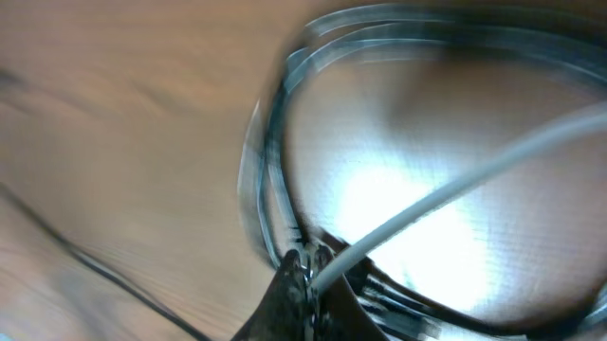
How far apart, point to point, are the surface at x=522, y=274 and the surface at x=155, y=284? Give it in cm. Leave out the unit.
24.5
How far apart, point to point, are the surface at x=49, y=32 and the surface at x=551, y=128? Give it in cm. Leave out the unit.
26.3
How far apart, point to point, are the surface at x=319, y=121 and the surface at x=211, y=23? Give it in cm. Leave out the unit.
6.6
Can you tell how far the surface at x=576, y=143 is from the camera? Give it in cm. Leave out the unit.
9.6
